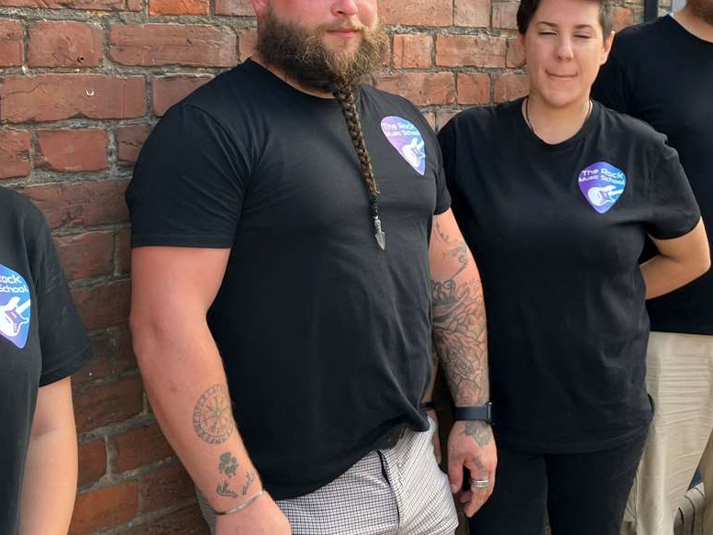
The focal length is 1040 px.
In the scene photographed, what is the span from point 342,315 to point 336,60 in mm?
502

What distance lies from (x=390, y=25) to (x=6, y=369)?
136cm

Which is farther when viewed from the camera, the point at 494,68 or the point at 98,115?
the point at 494,68

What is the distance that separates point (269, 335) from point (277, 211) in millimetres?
236

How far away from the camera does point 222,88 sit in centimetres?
200

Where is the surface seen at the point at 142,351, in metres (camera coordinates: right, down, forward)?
(-0.38, 0.15, 1.93)

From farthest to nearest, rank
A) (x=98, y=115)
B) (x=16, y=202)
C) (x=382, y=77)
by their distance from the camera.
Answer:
(x=382, y=77), (x=98, y=115), (x=16, y=202)

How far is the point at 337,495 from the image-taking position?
2127 millimetres

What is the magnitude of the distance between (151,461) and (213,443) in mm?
322

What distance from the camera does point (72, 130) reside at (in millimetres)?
1978

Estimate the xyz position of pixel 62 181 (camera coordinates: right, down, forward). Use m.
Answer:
(-0.54, -0.16, 1.98)

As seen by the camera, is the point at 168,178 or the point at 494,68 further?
the point at 494,68

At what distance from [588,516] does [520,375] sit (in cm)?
42

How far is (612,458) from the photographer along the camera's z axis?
2550mm

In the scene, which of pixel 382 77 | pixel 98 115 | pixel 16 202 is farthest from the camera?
pixel 382 77

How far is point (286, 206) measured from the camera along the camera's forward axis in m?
1.94

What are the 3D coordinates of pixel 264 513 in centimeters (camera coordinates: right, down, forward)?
(-17, 45, 199)

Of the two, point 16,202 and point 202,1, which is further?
point 202,1

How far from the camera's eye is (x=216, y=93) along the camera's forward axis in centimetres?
198

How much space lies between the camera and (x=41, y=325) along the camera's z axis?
1680 mm

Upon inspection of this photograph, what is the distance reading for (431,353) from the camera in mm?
2291

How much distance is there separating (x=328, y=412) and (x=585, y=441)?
0.76 metres

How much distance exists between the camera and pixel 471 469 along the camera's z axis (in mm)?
2459
